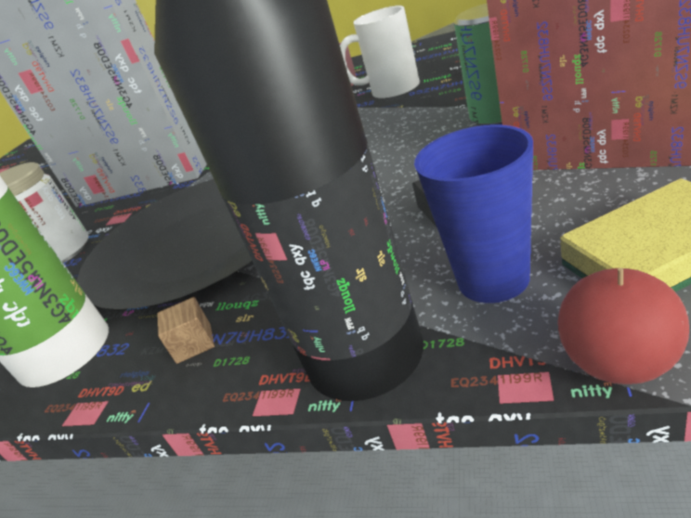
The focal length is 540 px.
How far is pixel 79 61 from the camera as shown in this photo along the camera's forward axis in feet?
2.269

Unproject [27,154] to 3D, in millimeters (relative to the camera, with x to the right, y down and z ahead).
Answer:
(-702, -230, 1198)

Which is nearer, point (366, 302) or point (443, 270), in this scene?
point (366, 302)

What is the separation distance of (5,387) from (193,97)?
0.387 meters

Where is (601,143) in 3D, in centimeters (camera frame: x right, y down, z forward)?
(22.9, -10.3, 48.3)

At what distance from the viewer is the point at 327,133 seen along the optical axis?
0.263m

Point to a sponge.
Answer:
[652,237]

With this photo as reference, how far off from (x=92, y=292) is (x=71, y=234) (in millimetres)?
157

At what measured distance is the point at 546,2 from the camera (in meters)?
0.434

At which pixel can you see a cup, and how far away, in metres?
(482, 207), 0.339 metres

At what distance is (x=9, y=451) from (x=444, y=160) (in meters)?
0.416

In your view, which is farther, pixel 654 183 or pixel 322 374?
pixel 654 183

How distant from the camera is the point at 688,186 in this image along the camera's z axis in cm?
39.6

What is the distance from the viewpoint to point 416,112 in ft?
2.427

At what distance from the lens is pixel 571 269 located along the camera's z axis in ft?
1.298

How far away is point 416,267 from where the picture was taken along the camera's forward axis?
0.456 meters

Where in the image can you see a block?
[185, 330]

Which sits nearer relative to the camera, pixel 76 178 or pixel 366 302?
pixel 366 302

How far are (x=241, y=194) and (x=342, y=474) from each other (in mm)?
1146

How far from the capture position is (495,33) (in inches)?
18.39

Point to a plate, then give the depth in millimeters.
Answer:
(165, 252), 606 millimeters
